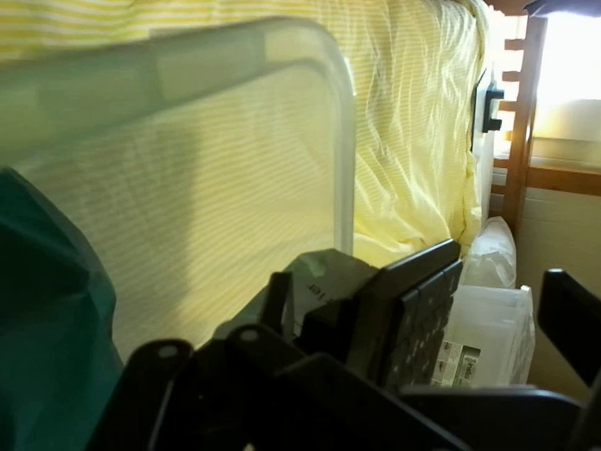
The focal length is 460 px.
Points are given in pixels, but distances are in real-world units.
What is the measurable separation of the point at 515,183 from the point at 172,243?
1488mm

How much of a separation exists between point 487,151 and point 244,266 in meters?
1.192

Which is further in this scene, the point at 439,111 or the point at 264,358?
the point at 439,111

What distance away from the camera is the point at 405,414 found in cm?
7.6

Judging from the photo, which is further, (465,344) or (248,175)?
(465,344)

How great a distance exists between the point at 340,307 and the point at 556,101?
1.658 m

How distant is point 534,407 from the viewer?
0.287 feet

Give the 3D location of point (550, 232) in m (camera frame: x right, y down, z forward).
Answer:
(0.932, 0.024, 1.650)

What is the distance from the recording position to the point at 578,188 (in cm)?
153.3

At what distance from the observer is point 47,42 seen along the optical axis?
0.317 meters

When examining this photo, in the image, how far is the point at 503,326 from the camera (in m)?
1.106

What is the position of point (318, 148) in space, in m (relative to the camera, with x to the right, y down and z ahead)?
(0.025, -0.101, 0.603)

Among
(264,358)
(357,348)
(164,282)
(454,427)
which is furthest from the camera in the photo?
(164,282)

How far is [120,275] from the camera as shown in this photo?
394 millimetres

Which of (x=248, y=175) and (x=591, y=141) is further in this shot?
(x=591, y=141)

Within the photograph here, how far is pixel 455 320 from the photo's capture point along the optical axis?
3.752 feet

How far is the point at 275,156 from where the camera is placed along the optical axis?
532mm

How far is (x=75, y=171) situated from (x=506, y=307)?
1082 mm

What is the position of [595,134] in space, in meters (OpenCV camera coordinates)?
(0.984, -0.305, 1.472)

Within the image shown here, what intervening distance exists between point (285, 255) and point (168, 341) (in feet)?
1.538

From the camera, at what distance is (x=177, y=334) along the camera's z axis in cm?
46.0

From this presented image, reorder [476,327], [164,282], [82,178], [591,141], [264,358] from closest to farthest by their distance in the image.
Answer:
[264,358] → [82,178] → [164,282] → [476,327] → [591,141]

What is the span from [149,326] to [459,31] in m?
0.909
